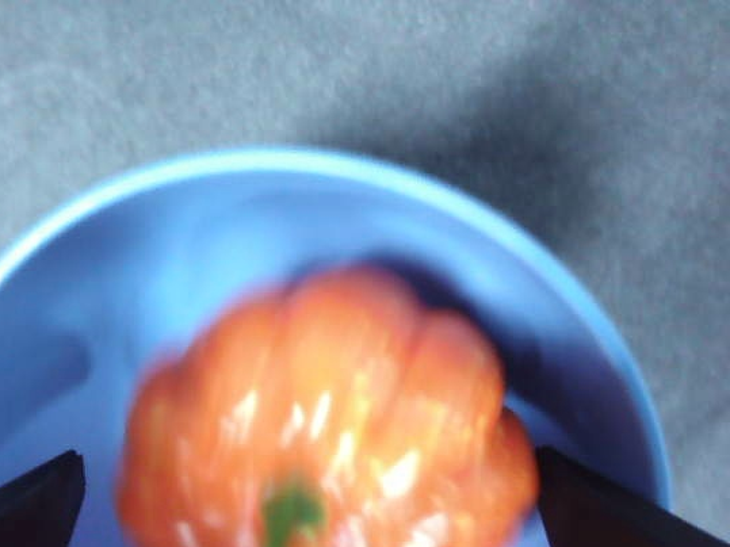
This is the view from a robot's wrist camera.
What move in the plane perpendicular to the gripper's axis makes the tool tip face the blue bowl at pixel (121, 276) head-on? 4.1 cm to the left, then 3.4 cm up.
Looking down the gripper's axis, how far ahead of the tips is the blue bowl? 2.1 cm.
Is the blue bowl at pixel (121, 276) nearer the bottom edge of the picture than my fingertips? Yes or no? No.
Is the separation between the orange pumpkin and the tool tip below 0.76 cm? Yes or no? No.
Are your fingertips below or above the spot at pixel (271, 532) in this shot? Above.
